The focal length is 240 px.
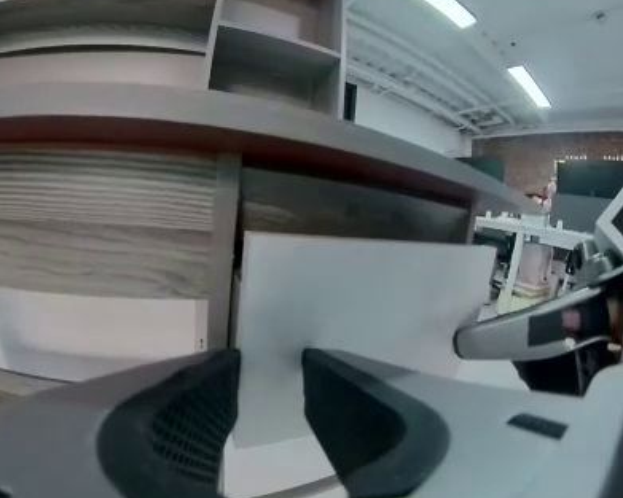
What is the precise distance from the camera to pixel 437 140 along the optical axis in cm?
275.2

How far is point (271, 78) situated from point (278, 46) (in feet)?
0.240

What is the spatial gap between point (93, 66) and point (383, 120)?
2743 millimetres

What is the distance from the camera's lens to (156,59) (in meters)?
0.228

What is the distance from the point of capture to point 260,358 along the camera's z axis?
106mm

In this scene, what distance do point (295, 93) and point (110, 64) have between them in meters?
0.275

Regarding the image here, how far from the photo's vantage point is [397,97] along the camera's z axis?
242.5 centimetres

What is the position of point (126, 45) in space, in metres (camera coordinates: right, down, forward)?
(-0.235, -0.275, 0.198)

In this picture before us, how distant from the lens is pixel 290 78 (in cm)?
31.3

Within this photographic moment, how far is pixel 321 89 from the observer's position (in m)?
0.327

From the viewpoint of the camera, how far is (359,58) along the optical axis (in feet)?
6.246

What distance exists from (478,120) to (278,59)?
350.0 cm

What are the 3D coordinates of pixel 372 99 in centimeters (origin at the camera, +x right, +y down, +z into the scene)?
(69.6, -158.9, 233.5)

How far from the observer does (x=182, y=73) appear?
0.249 meters

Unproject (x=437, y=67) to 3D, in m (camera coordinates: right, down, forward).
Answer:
(1.167, -1.554, 1.730)

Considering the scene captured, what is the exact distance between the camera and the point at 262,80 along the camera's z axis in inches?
11.79
